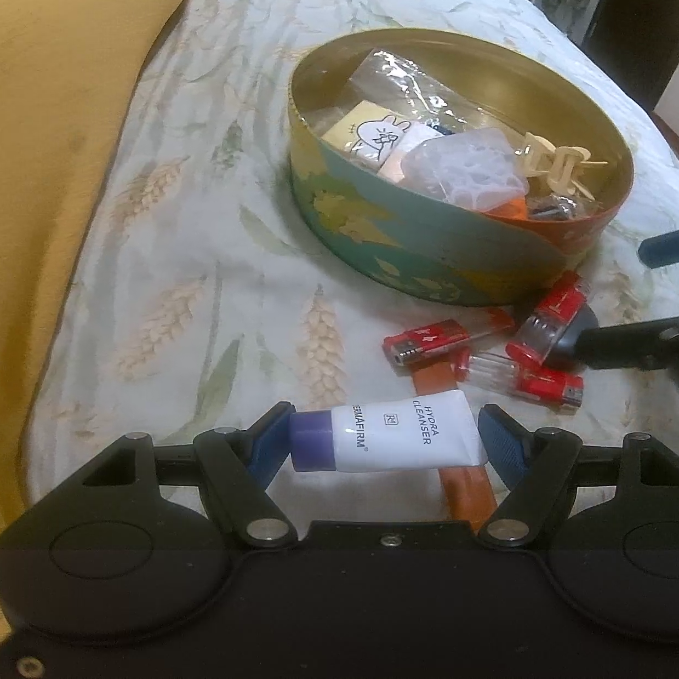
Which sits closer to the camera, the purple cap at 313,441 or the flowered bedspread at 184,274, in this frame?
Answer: purple cap
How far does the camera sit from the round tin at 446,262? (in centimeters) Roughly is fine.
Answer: 24
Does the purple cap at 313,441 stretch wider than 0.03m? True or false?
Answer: false
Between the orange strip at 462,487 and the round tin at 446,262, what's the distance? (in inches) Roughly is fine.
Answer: 5
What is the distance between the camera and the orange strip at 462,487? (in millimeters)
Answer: 190
